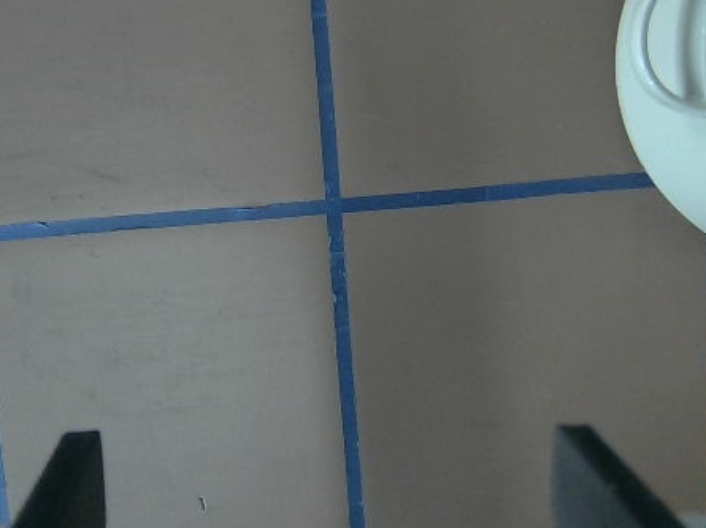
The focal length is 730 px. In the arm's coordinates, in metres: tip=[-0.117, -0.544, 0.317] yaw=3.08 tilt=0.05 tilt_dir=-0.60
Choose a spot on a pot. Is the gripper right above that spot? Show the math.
Pot: at (689, 114)
Going straight down, the gripper lands at: (305, 231)
Offset right in the picture: about 0.179 m
Offset up in the picture: about 0.072 m
Picture right, in the arm's axes = (cos(yaw), sin(yaw)) = (cos(3.08), sin(3.08)) = (-0.998, 0.062)
Picture up, in the arm's axes = (-sin(yaw), cos(yaw)) = (-0.062, -0.998)
Move = offset right * picture right + offset up * picture up = 0.179 * (-0.998, 0.062) + 0.072 * (-0.062, -0.998) = (-0.183, -0.061) m
Target = tip + move = (-0.117, -0.544) + (-0.183, -0.061) = (-0.300, -0.605) m
Length of the move = sqrt((-0.183)^2 + (-0.061)^2) = 0.193 m
Lined up (within 0.02 m)? 0.193 >= 0.02, so no
